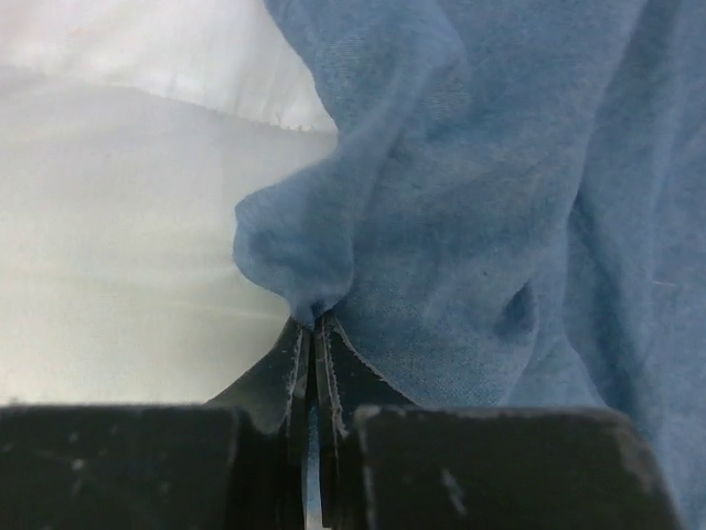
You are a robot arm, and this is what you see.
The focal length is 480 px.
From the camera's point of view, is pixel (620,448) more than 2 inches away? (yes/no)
no
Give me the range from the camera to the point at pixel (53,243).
around 8.1 inches
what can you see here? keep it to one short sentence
a dark gripper, some blue fabric and a white surface that looks like cloth.
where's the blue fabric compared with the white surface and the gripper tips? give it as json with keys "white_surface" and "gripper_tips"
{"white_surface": "the blue fabric is to the right of it", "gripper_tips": "a fold of the blue fabric is at the tips"}
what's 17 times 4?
sixty-eight
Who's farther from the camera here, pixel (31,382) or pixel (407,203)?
pixel (31,382)
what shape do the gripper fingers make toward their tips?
they taper to a narrow point
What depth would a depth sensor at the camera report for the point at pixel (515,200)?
around 7.0 inches
